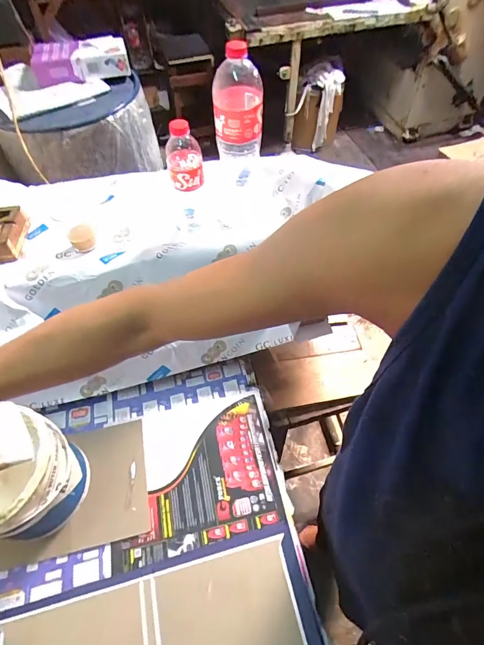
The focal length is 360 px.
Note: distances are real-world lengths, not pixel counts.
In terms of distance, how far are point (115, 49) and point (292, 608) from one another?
6.053 feet

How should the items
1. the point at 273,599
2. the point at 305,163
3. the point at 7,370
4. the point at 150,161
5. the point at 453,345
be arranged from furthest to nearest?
the point at 150,161, the point at 305,163, the point at 273,599, the point at 7,370, the point at 453,345

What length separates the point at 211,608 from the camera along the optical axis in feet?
1.609

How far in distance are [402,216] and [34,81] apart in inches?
69.45

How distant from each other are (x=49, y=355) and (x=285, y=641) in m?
0.490

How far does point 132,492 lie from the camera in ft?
2.181

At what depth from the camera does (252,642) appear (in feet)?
1.576

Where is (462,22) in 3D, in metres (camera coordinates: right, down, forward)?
(1.167, -1.586, 1.880)

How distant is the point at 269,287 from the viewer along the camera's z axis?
9.96 inches

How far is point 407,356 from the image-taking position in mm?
221

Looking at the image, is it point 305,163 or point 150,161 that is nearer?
point 305,163

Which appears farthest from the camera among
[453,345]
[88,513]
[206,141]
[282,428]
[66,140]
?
[206,141]

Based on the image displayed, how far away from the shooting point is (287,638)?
48.3 centimetres

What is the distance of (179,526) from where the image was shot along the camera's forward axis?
2.077ft

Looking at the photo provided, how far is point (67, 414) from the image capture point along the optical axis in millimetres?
743

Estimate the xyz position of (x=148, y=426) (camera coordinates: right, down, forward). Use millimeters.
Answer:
(-193, 214, 728)

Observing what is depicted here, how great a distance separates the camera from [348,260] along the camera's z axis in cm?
21.5

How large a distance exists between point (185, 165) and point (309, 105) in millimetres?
1951

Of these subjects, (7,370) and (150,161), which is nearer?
(7,370)

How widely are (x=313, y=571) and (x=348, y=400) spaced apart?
75.9cm

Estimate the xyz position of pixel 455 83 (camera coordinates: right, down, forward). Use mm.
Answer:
(1332, -1493, 2220)

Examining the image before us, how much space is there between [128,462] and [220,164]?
69.7 centimetres

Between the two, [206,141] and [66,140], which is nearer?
[66,140]
